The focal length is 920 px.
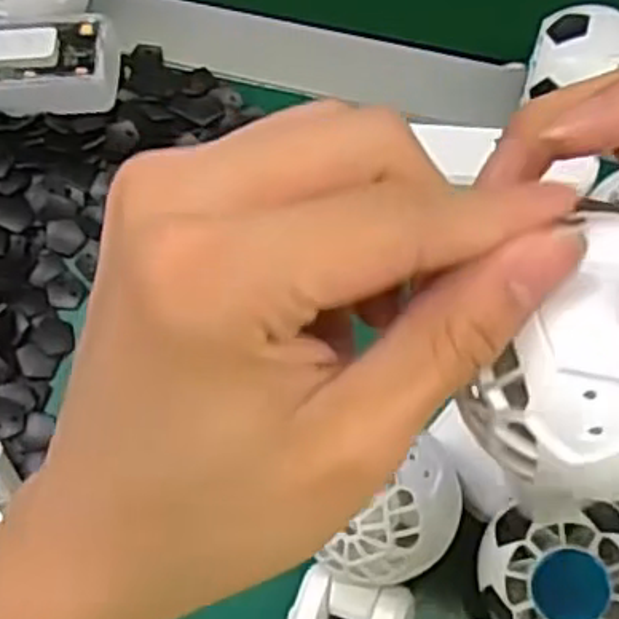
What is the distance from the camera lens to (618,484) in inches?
7.45

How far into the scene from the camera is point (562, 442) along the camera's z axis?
0.615 ft

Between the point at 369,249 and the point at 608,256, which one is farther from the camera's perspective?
the point at 608,256

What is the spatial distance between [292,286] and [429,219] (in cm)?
2.9

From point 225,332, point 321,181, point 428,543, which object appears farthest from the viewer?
point 428,543

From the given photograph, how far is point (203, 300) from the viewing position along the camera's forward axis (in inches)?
5.98

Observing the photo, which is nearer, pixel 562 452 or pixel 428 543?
pixel 562 452

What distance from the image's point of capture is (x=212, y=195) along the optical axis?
0.562 feet

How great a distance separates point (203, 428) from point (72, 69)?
329mm

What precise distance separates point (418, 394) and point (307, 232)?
4.0cm

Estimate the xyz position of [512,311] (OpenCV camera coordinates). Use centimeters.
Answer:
(3.9, 0.1, 17.8)

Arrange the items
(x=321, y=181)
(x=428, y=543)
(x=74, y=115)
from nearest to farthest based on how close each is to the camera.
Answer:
(x=321, y=181) → (x=428, y=543) → (x=74, y=115)

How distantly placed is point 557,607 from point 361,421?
7.72 inches

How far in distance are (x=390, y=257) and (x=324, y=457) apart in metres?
0.040

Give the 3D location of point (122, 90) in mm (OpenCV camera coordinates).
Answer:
(-95, -111, 470)

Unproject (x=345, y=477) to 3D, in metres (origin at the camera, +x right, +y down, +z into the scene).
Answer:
(0.007, 0.032, 0.175)

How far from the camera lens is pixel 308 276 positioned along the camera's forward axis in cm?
15.8

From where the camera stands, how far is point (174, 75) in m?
0.478

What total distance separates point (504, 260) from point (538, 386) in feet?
0.094

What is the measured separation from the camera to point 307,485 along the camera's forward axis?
176 millimetres

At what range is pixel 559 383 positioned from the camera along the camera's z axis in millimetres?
184

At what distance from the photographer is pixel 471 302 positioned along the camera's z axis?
6.89 inches
